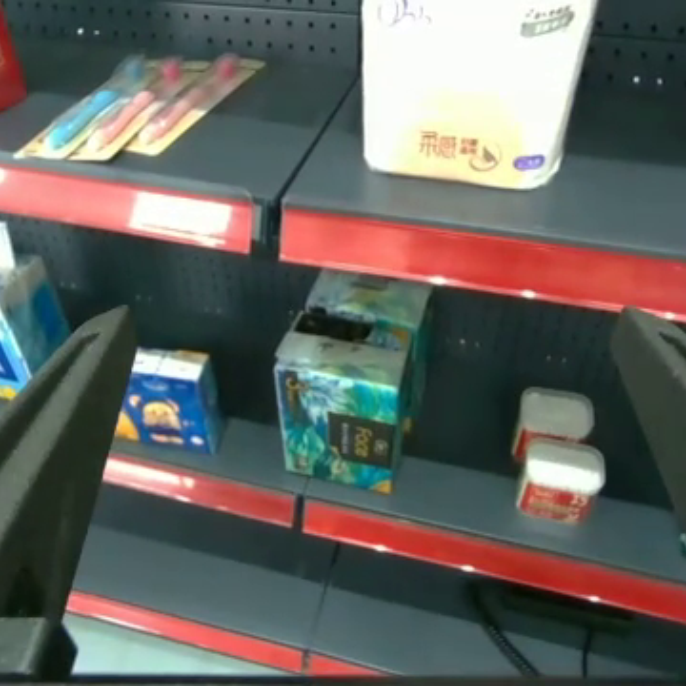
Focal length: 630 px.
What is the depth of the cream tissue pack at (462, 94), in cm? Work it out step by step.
Physical span: about 15.1 cm
Edge pixels: (364, 94), (572, 94)
Span in pixels = 572 - 364 = 208 px
Distance from the camera = focal length * physical span / span in pixels = 630 * 15.1 / 208 = 45.7 cm
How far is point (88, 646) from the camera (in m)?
1.058
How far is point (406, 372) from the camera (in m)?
0.668
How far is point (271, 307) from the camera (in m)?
0.865
